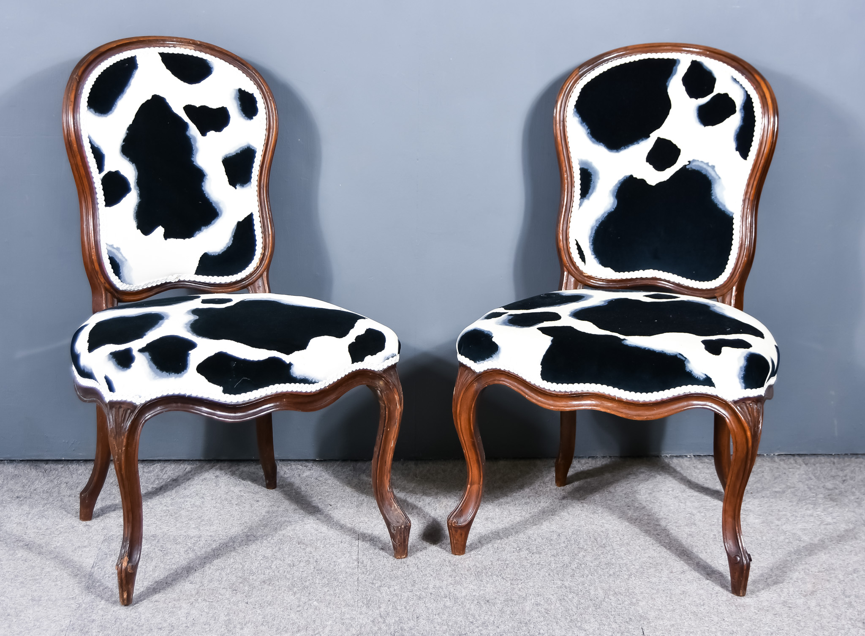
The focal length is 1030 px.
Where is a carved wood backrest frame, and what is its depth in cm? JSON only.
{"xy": [89, 192], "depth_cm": 185.6}
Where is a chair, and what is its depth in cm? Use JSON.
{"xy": [210, 241], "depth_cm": 194.9}
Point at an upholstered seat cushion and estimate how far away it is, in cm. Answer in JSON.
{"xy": [225, 348], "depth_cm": 163.4}
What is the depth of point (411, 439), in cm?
224.2
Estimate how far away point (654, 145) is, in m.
1.963
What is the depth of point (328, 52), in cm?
205.7
